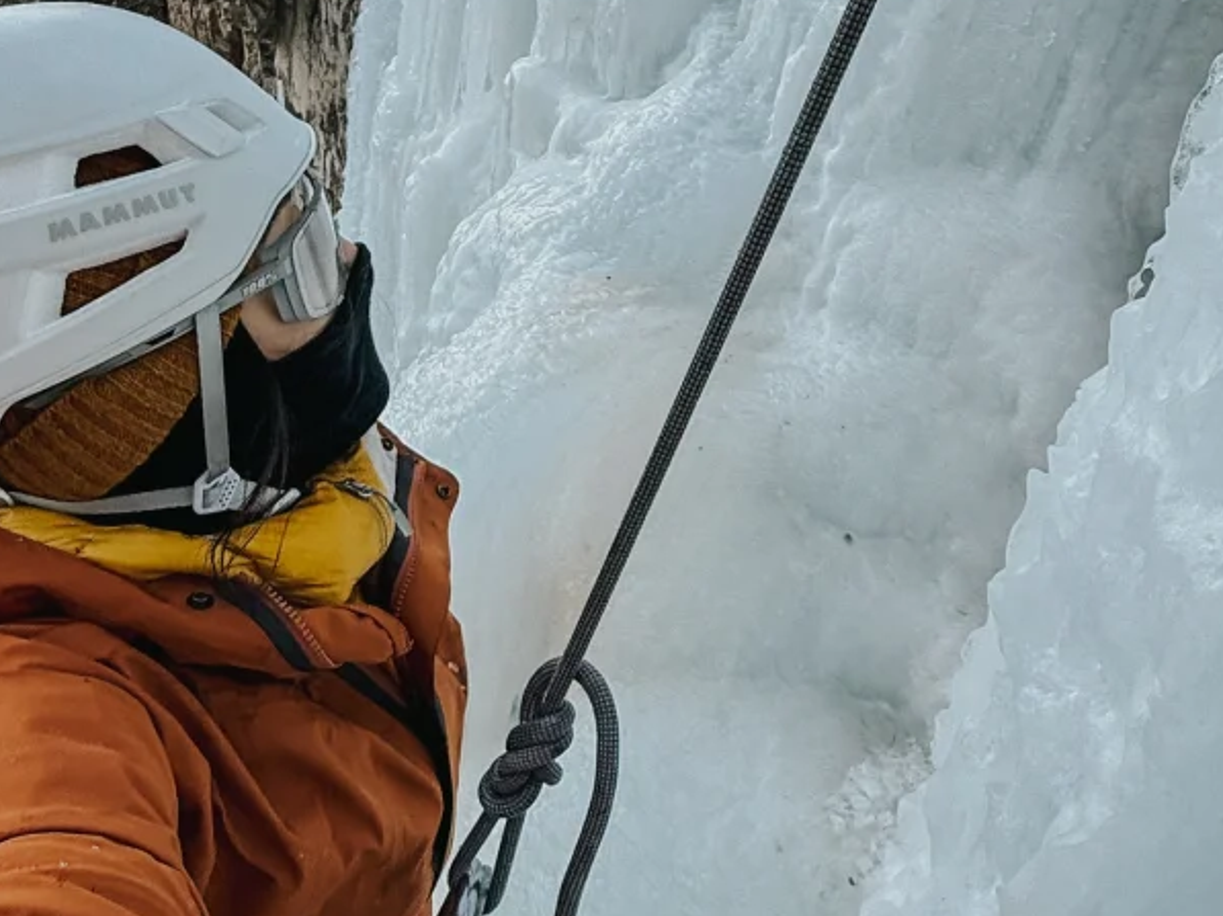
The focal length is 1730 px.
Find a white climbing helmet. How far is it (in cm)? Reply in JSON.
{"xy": [27, 222], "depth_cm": 90.4}
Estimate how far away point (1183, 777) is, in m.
0.958
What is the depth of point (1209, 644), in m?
0.935
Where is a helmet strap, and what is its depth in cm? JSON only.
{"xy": [214, 394], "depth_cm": 92.9}
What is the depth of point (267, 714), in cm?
87.1
